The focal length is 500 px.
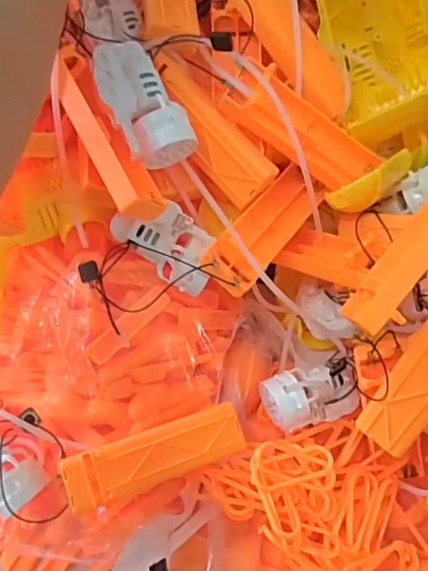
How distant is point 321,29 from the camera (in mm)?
354

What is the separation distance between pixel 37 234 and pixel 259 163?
148mm

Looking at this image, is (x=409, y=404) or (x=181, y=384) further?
(x=181, y=384)

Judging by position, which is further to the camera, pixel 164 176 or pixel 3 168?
pixel 164 176

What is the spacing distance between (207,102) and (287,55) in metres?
0.066

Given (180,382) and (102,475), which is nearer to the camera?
(102,475)

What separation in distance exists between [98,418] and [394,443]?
0.181 m

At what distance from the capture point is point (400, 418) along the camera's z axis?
276 mm

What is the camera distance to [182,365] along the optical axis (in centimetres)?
32.6

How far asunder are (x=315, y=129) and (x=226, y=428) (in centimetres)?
19.7

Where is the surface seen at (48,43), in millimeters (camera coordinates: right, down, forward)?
(-67, -97, 211)

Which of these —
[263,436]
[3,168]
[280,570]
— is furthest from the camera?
[263,436]

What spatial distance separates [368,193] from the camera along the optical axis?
0.308 m

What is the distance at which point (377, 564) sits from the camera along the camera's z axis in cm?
30.3

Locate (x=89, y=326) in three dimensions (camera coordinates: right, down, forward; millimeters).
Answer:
(-78, 27, 313)

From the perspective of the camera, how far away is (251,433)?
348 mm

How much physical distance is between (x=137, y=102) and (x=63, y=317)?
0.136 meters

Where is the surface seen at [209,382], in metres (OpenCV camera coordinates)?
(-0.003, 0.067, 0.339)

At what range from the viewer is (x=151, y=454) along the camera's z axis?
288 millimetres

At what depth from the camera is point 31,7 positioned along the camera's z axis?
0.660 feet

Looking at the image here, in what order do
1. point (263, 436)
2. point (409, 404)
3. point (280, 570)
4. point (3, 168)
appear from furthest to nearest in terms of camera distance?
point (263, 436) > point (280, 570) > point (409, 404) > point (3, 168)

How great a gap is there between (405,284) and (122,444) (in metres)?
0.182

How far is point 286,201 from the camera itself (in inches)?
12.97
